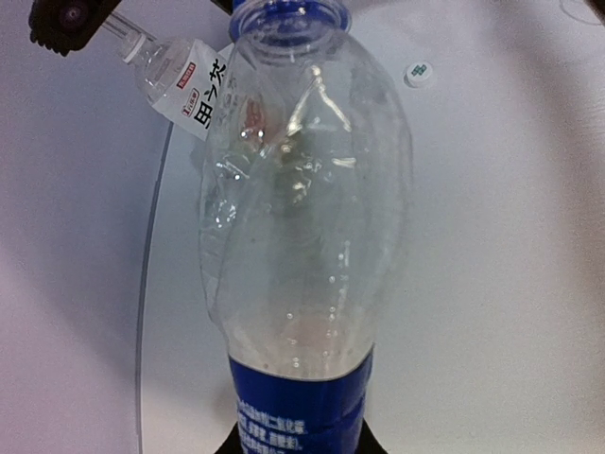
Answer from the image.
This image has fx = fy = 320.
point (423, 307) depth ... 0.247 m
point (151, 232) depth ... 0.533 m
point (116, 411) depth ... 0.417 m
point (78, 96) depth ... 0.467 m
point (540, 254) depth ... 0.202 m
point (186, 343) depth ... 0.396 m
